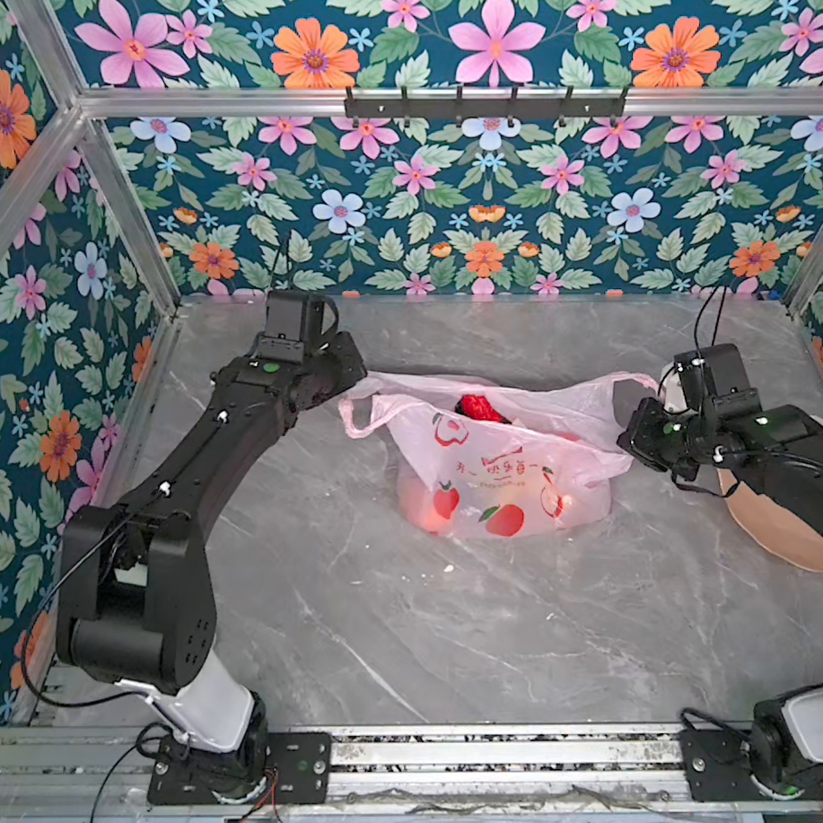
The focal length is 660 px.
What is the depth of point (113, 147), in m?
1.023
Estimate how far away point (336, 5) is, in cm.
85.7
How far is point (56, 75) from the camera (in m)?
0.900
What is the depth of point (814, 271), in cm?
119.2
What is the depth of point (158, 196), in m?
1.093
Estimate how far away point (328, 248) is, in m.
1.181
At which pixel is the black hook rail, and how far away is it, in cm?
(459, 107), 93.9 cm
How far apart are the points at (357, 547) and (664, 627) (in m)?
0.426
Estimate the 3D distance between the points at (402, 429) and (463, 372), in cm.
32.6
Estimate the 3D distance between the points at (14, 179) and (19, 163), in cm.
4.3
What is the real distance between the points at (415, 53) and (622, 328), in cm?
59.0
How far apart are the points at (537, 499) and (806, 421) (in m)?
0.386
